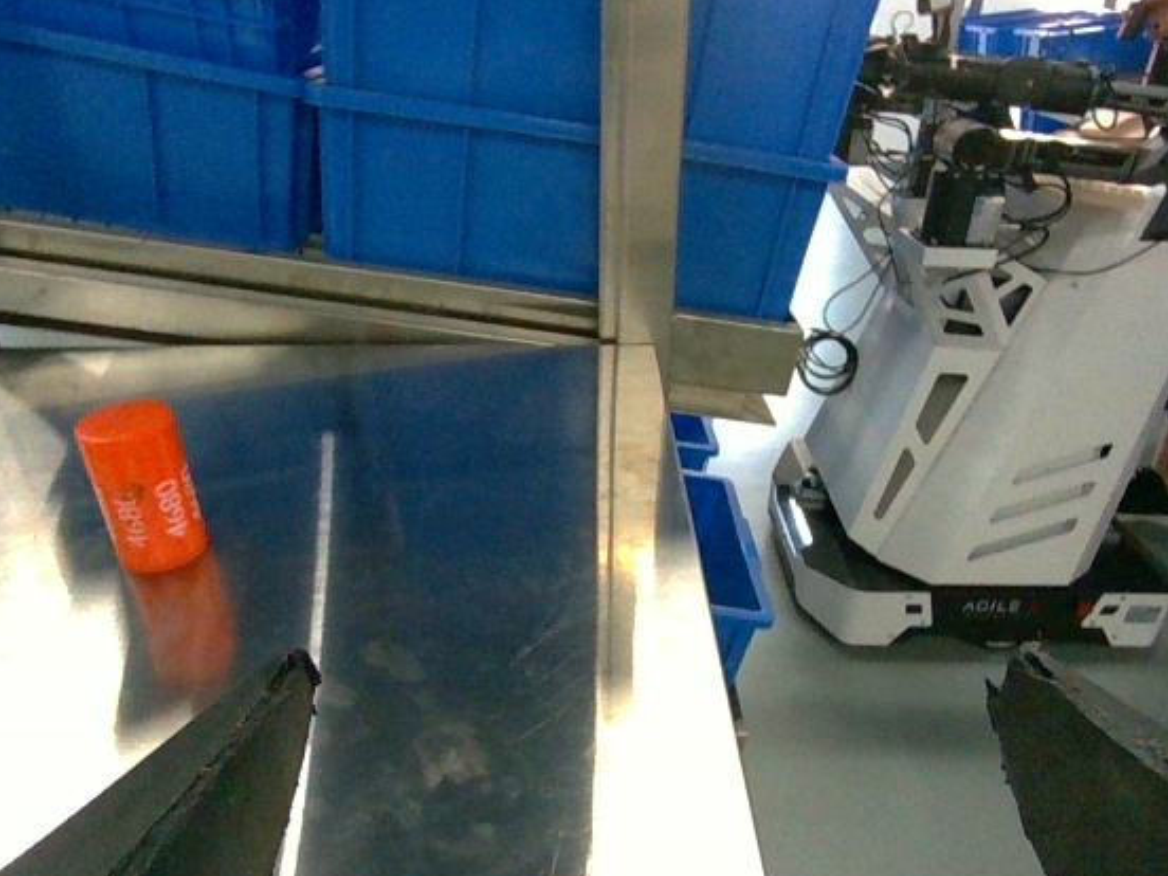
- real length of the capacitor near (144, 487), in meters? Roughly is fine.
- 0.09 meters
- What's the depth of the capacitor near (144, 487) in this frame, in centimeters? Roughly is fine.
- 43 centimeters
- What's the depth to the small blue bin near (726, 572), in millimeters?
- 1202 millimeters
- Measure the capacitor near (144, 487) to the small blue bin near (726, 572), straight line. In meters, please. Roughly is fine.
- 0.89 meters
